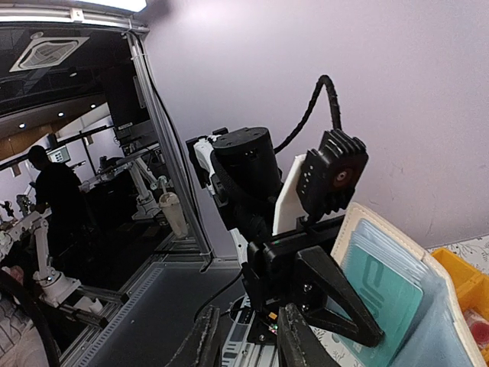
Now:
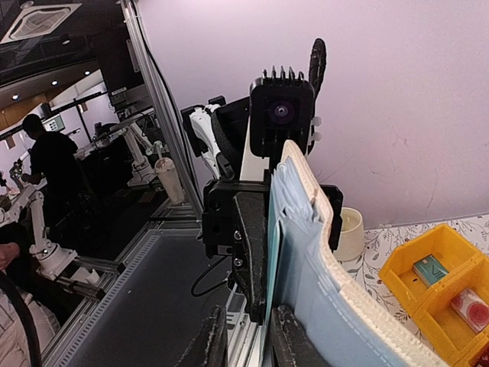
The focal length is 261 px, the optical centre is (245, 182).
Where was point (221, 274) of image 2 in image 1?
[223, 305]
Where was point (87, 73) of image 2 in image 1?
[93, 107]
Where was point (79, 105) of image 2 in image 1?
[85, 137]
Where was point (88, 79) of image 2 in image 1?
[94, 113]
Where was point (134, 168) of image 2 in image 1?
[139, 202]
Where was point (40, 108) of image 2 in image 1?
[46, 138]
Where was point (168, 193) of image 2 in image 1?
[172, 227]
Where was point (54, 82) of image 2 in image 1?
[60, 114]
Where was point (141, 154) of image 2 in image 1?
[146, 189]
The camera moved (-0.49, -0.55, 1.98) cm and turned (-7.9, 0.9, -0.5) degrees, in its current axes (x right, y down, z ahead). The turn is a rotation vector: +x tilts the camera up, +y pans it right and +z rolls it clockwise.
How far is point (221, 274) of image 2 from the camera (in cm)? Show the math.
In image 1: (223, 305)
Lens distortion: too large to triangulate
Depth ≈ 60.8 cm
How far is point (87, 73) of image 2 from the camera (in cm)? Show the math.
In image 1: (93, 107)
Lens distortion: too large to triangulate
Depth ≈ 387.1 cm
